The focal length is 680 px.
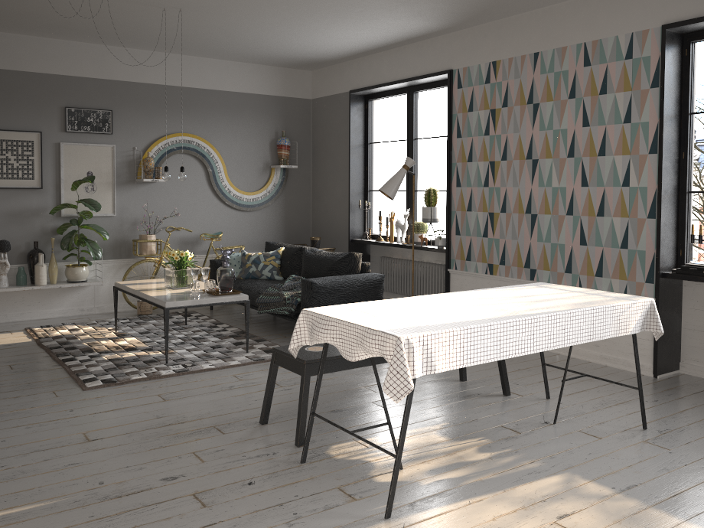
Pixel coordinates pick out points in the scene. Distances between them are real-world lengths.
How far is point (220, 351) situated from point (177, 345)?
47cm

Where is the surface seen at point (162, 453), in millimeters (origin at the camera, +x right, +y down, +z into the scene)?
(-997, 994, 3654)

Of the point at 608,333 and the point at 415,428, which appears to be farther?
the point at 415,428

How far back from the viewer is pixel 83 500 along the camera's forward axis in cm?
311

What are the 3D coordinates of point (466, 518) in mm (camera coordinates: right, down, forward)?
(487, 1080, 2947)

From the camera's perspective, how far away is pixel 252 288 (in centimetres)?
708

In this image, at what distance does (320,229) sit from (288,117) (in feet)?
5.06

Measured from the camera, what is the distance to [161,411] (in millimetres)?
4332

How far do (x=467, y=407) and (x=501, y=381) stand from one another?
388mm

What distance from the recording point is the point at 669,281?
5096 millimetres

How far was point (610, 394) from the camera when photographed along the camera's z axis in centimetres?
470

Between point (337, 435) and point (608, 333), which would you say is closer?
point (608, 333)

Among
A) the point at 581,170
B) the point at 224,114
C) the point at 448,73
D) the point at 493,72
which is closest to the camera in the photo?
the point at 581,170

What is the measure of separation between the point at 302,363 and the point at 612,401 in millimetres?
2177

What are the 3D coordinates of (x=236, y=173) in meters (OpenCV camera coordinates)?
(-1.45, -1.14, 8.50)

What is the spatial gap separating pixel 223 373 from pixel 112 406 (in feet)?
3.14

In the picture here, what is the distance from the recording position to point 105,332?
655 centimetres

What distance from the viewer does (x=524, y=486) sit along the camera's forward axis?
10.7 feet

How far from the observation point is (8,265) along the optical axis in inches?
274

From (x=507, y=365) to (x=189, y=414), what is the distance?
2.55 m

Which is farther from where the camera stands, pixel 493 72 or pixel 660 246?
pixel 493 72

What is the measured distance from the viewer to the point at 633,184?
17.0 ft

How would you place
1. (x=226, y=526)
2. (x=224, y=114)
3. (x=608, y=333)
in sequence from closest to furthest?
(x=226, y=526)
(x=608, y=333)
(x=224, y=114)
